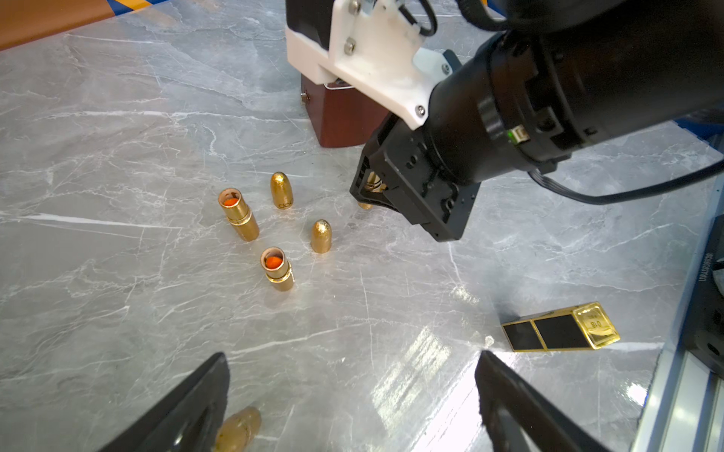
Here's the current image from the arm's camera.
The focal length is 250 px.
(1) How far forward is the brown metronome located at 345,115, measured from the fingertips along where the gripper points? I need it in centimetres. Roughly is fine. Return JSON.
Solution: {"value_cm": 22}
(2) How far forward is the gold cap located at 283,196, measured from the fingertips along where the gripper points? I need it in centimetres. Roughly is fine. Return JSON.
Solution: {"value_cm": 16}
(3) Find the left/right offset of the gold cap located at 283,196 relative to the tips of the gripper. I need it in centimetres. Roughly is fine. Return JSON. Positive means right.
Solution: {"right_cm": -7}
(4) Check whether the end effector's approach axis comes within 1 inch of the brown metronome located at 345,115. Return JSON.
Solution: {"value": false}
